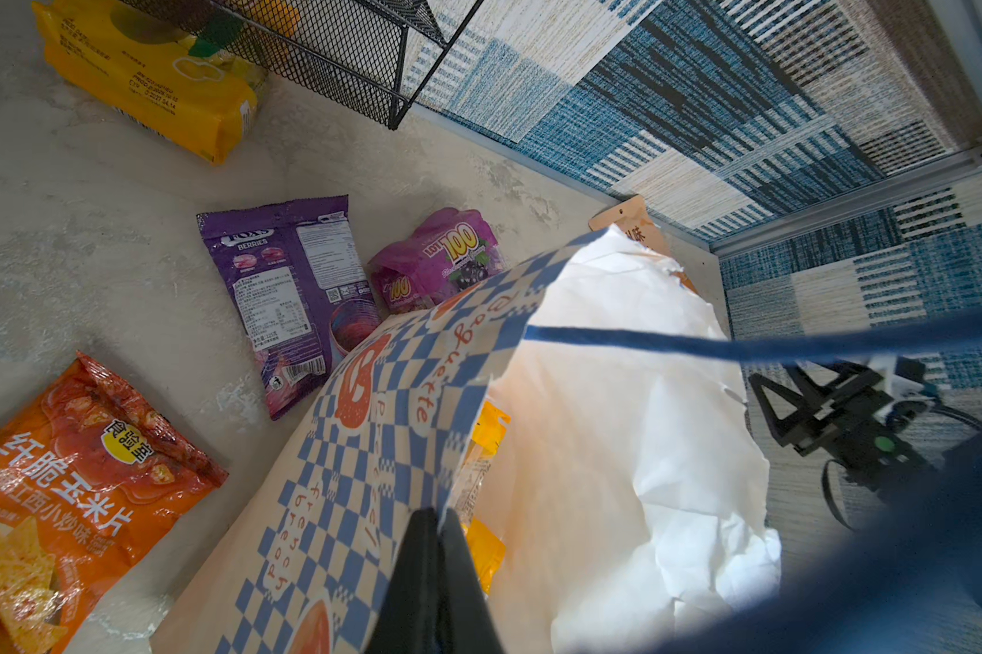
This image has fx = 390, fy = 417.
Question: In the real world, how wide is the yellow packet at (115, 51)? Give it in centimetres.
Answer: 7.6 centimetres

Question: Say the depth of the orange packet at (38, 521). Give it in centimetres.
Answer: 23.3 centimetres

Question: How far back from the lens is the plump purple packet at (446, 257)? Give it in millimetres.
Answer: 383 millimetres

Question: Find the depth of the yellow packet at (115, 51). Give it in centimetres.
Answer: 28.7 centimetres

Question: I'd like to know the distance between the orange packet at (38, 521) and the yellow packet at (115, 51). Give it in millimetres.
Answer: 306 millimetres

